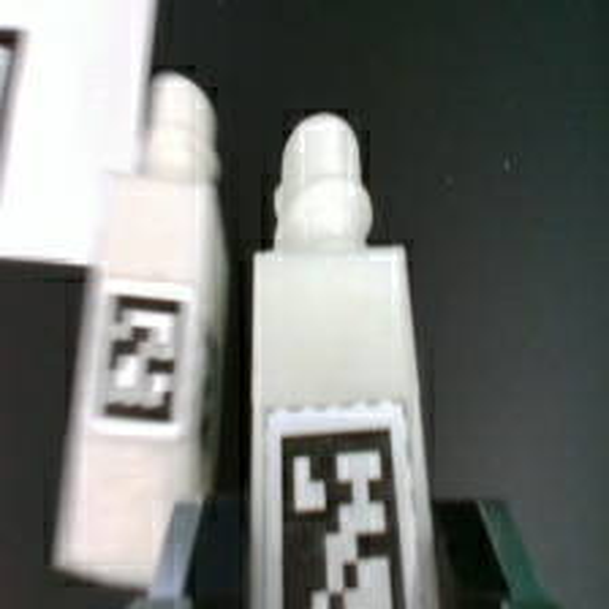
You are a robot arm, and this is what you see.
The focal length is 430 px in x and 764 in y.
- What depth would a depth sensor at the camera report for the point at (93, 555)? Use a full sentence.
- The point at (93, 555) sits 105 mm from the camera.
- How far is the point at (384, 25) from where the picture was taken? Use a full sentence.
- The distance between the camera and the point at (384, 25) comes out to 187 mm.
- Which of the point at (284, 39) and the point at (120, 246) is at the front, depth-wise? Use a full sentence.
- In the comparison between the point at (284, 39) and the point at (120, 246), the closer to the camera is the point at (120, 246).
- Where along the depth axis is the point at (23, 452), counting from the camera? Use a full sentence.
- The distance between the camera and the point at (23, 452) comes out to 140 mm.
